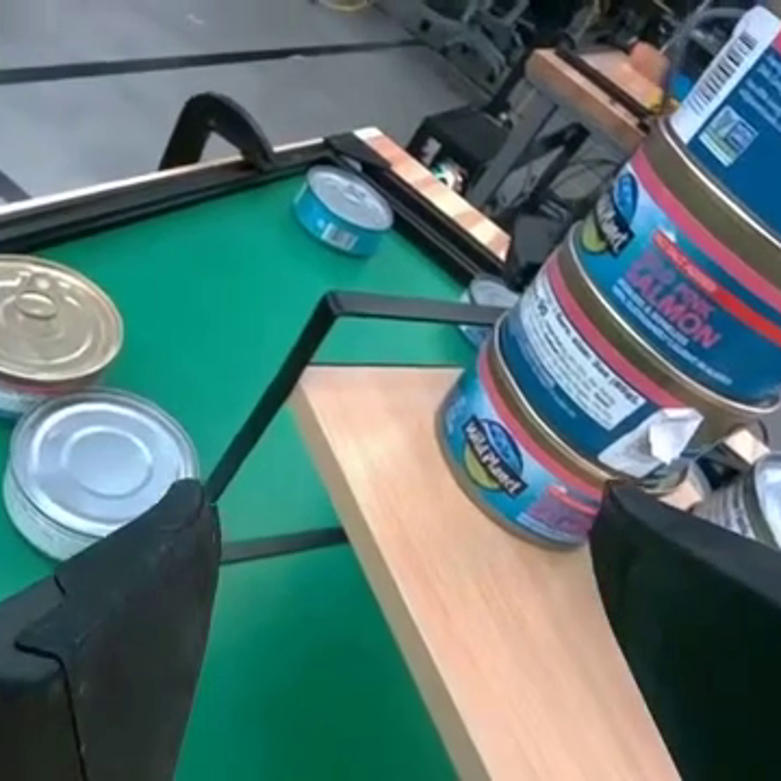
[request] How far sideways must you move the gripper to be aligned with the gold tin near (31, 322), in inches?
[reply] The off-center distance of the gold tin near (31, 322) from the gripper centerline is 6.6 in left.
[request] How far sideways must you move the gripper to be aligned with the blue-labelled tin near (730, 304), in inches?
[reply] The off-center distance of the blue-labelled tin near (730, 304) from the gripper centerline is 3.6 in right.
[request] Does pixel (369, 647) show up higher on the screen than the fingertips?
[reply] No.
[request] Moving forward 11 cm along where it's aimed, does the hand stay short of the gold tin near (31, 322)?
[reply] Yes
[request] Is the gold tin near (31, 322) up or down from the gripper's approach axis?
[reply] In the gripper's own frame, the vertical direction toward the gold tin near (31, 322) is down.
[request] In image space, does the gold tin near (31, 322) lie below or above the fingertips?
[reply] The gold tin near (31, 322) appears above the fingertips in the photo.
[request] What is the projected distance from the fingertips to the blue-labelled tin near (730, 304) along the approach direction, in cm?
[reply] Ignoring sideways offset, the blue-labelled tin near (730, 304) is ahead of the fingertips along the tool axis by 8.2 cm.
